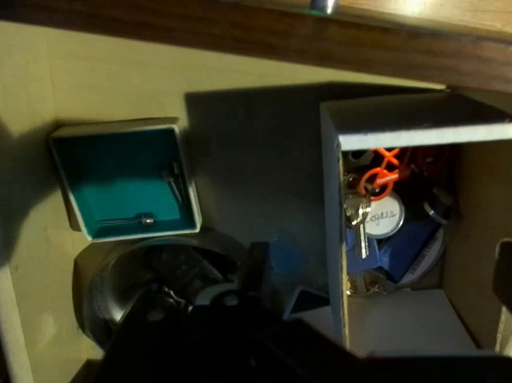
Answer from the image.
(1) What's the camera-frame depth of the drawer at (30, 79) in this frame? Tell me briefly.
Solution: 220 mm or so.
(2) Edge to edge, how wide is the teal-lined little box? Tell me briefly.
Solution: About 74 mm across.
